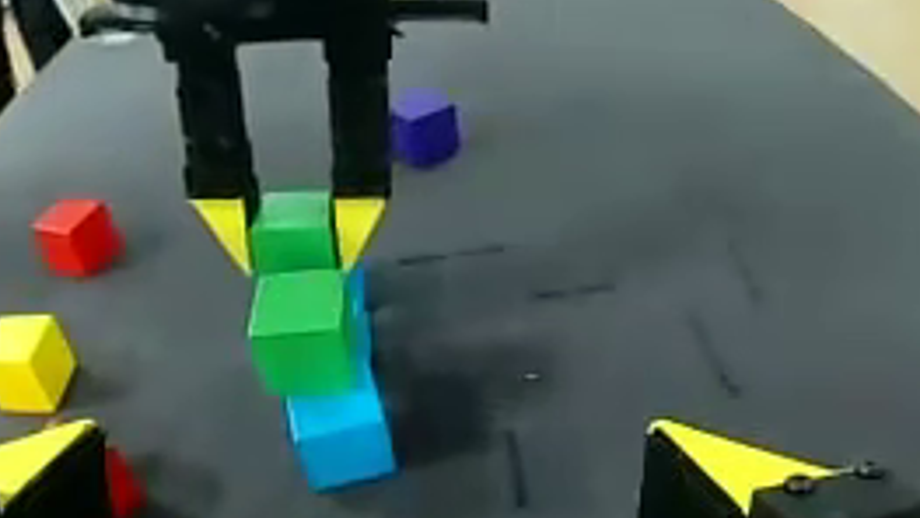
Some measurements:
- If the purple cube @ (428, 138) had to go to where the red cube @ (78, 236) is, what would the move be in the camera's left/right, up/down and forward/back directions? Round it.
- Left 18 cm, then down 5 cm, then back 6 cm
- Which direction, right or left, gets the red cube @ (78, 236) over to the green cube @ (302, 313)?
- Right
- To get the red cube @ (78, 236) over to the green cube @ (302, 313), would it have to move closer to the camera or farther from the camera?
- Closer
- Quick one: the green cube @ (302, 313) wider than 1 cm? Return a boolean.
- True
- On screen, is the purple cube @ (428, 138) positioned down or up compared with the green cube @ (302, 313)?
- Up
